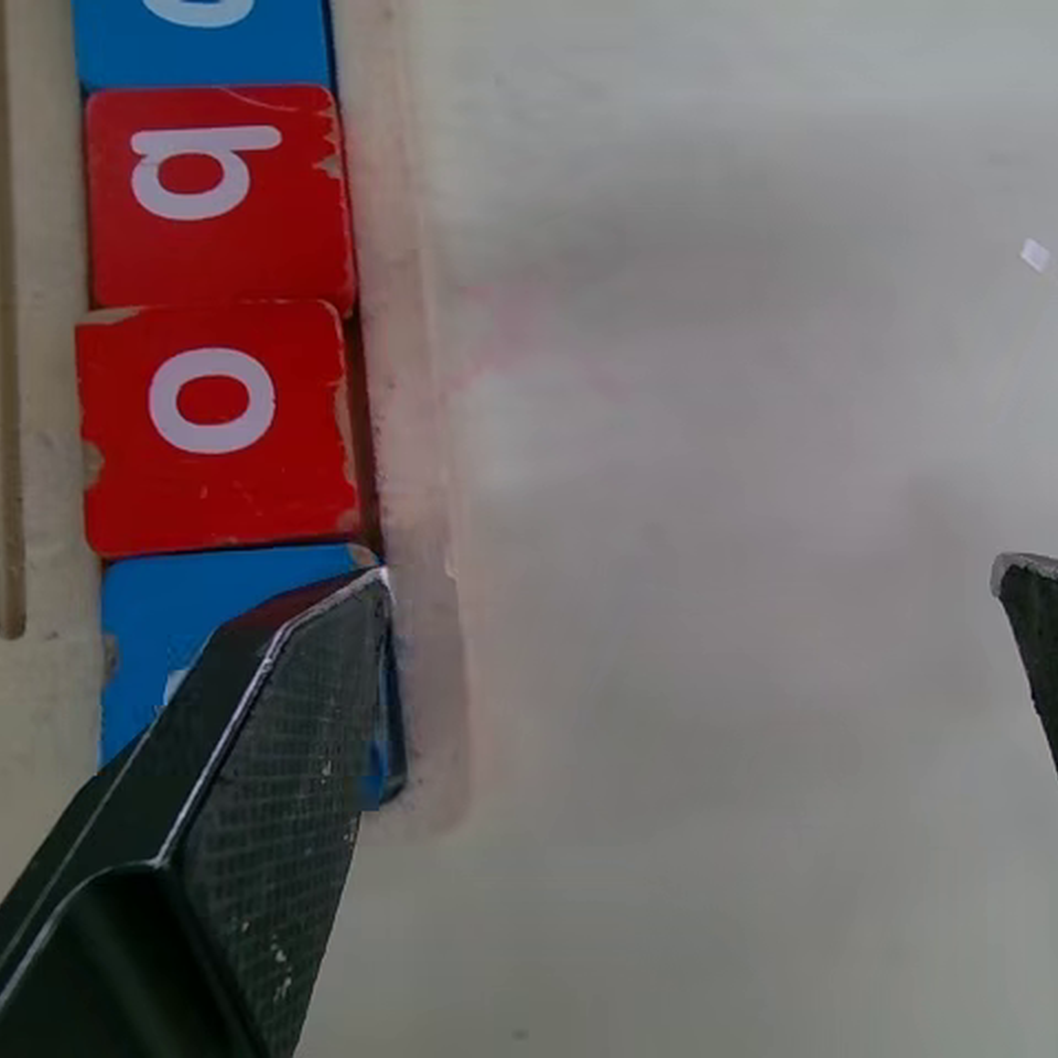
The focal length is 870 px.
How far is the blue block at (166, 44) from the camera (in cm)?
10.8
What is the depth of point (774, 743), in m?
0.11
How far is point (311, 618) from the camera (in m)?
0.08
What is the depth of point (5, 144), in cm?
11.0
